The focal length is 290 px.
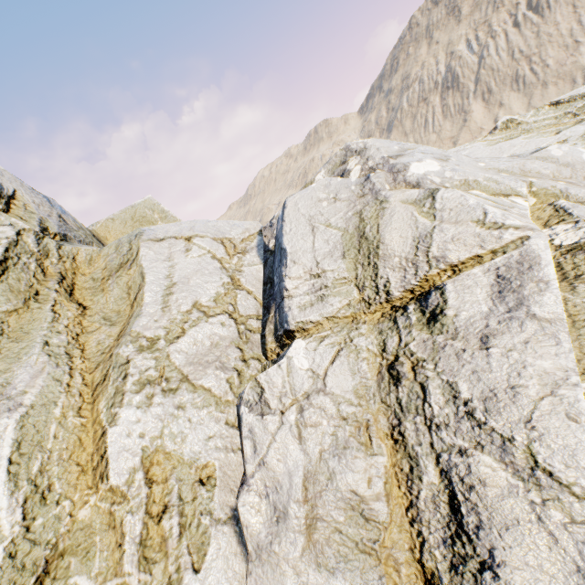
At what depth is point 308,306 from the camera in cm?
503

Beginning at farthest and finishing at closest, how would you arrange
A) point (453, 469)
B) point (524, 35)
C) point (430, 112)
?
point (430, 112) > point (524, 35) > point (453, 469)

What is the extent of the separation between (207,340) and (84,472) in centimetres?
268

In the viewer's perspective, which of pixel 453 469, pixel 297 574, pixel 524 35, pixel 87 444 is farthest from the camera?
pixel 524 35

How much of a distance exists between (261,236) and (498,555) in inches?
303

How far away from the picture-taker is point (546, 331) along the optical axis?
3.05m

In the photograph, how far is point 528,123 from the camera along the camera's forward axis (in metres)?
16.4

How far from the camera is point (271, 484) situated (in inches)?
157

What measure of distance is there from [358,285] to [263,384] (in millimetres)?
2241

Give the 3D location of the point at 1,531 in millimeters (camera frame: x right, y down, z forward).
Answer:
(-3299, 2709, 3314)

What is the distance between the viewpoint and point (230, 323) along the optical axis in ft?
20.8

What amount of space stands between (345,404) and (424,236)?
2723 millimetres

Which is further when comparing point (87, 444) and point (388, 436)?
point (87, 444)

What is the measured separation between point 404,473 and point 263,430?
198 cm

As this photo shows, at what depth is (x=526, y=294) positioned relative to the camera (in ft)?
10.8

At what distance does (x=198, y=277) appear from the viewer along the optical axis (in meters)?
6.81

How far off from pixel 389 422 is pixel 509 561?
5.17ft

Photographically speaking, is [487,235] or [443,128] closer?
[487,235]

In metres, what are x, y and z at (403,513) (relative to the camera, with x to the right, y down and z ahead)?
(1.31, 2.61, 3.46)

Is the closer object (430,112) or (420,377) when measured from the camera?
(420,377)

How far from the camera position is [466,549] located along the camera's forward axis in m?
2.85

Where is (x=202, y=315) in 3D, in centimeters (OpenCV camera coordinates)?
(-190, 49, 618)

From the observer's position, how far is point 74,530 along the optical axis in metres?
3.80
